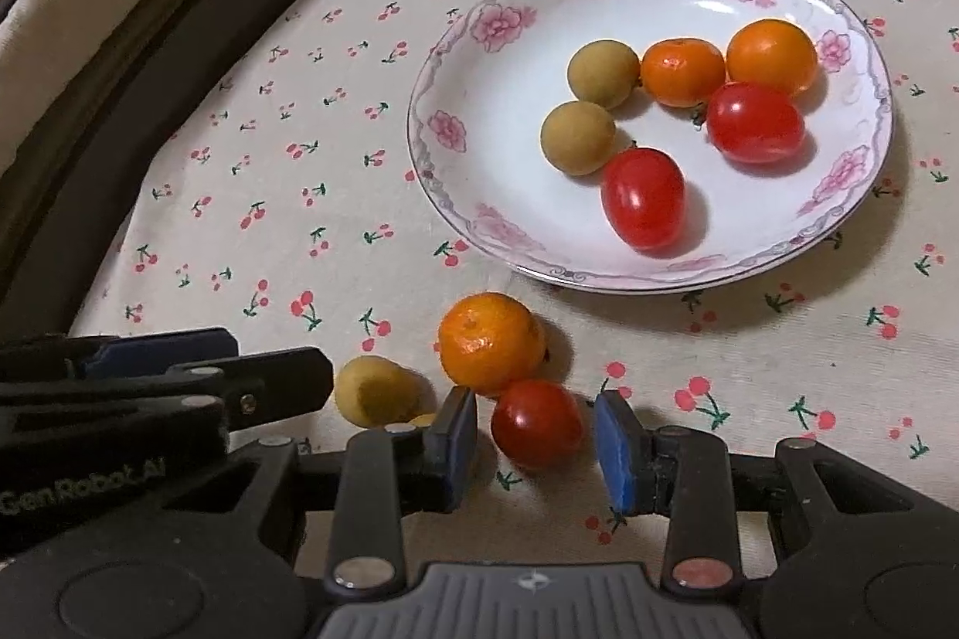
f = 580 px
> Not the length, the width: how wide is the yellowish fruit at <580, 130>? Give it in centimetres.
Roughly 2.8 centimeters.
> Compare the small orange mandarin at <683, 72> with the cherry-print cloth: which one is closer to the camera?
The cherry-print cloth is in front.
